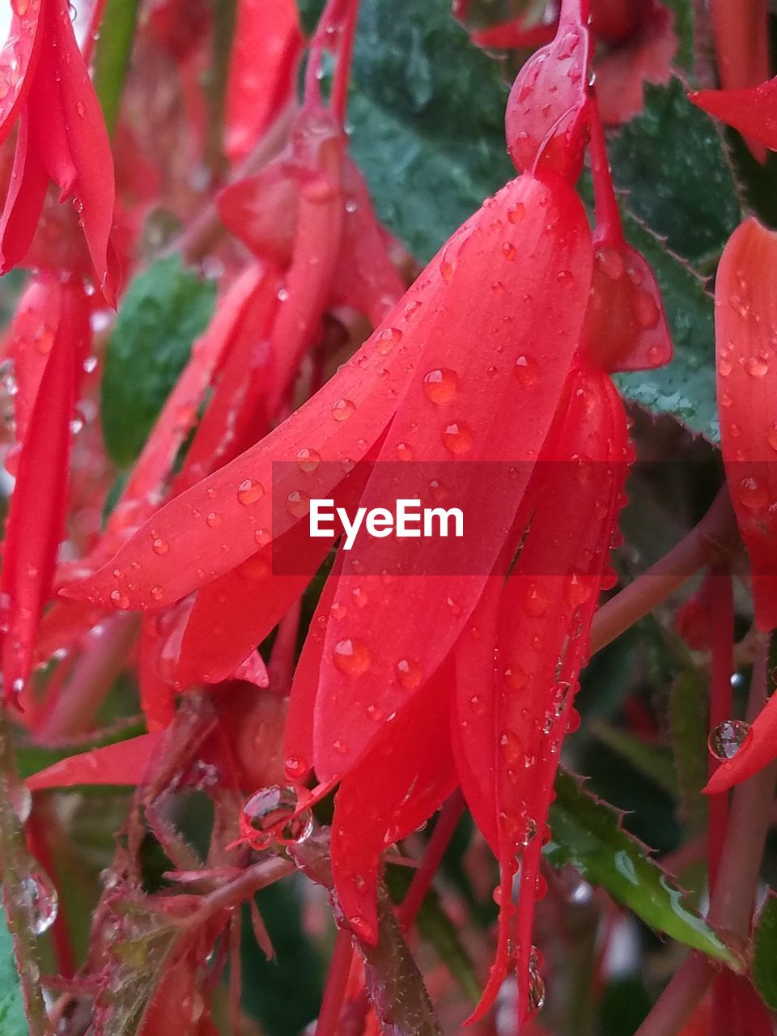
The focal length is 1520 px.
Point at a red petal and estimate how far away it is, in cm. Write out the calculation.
Location: (552, 635)
Endpoints: (480, 1013), (594, 376)
Apparent span = √((594 − 480)² + (1013 − 376)²) = 647 px
Physical span ≈ 4.6 cm
Distance from the camera = focal length × physical span / apparent span = 1520 × 4.6 / 647 = 10.8 cm
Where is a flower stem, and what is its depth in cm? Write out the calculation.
Location: (667, 572)
Endpoints: (591, 644), (732, 514)
Apparent span = √((732 − 591)² + (644 − 514)²) = 192 px
Physical span ≈ 1.7 cm
Distance from the camera = focal length × physical span / apparent span = 1520 × 1.7 / 192 = 13.5 cm
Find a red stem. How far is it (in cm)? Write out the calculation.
Location: (718, 698)
Endpoints: (712, 885), (721, 571)
Apparent span = √((721 − 712)² + (885 − 571)²) = 314 px
Physical span ≈ 2.8 cm
Distance from the camera = focal length × physical span / apparent span = 1520 × 2.8 / 314 = 13.6 cm
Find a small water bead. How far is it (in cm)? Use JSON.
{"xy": [276, 817], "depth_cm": 11.7}
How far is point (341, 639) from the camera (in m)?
0.104
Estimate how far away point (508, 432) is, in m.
0.106
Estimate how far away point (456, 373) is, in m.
0.107
